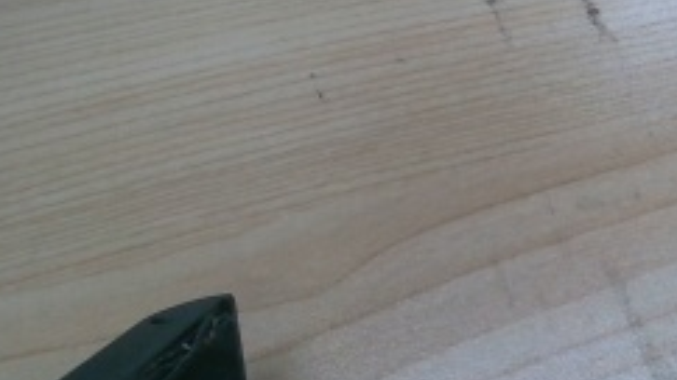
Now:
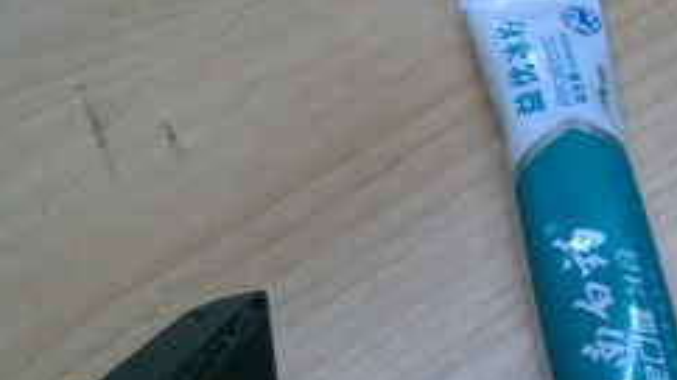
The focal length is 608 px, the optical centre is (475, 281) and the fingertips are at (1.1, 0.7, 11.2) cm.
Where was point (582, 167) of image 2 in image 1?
out of view
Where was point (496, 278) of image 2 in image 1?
out of view
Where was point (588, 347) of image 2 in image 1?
out of view
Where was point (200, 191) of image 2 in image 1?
[635, 86]
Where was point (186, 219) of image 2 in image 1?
[614, 117]
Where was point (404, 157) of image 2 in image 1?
out of view
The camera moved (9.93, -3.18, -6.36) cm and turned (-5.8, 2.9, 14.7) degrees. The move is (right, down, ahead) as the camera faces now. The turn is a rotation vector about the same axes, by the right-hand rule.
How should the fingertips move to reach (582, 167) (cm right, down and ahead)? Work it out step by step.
Same point in image 1: out of view, so can't triangulate
Depth: about 15.7 cm
Right of the camera = (x - centre x) * depth / focal length = (582 - 475) * 15.7 / 608 = 2.8 cm
Down from the camera = (y - centre y) * depth / focal length = (167 - 281) * 15.7 / 608 = -2.9 cm
Offset = (right, down, depth) - fingertips = (2.8, -2.9, 15.7) - (1.1, 0.7, 11.2) = (1.7, -3.6, 4.5) cm
Between the fingers? no
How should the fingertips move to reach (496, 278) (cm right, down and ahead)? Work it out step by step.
Same point in image 1: out of view, so can't triangulate
Depth: about 17.1 cm
Right of the camera = (x - centre x) * depth / focal length = (496 - 475) * 17.1 / 608 = 0.6 cm
Down from the camera = (y - centre y) * depth / focal length = (278 - 281) * 17.1 / 608 = -0.1 cm
Offset = (right, down, depth) - fingertips = (0.6, -0.1, 17.1) - (1.1, 0.7, 11.2) = (-0.5, -0.8, 5.9) cm
Between the fingers? no
